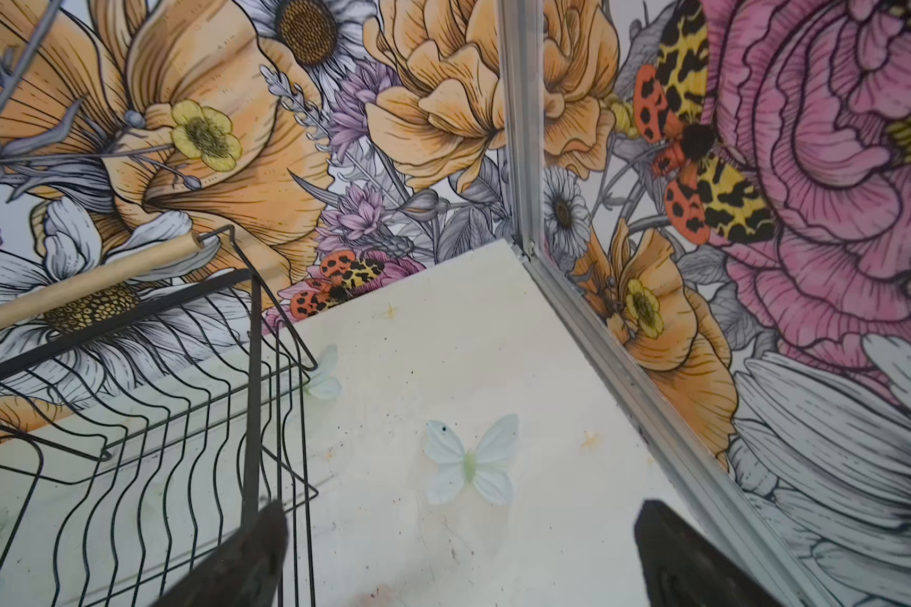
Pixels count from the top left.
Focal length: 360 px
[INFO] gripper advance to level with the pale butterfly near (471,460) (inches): 8.1
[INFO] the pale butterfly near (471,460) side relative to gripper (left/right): right
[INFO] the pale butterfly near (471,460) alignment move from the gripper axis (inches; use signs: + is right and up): (0.5, -7.9)
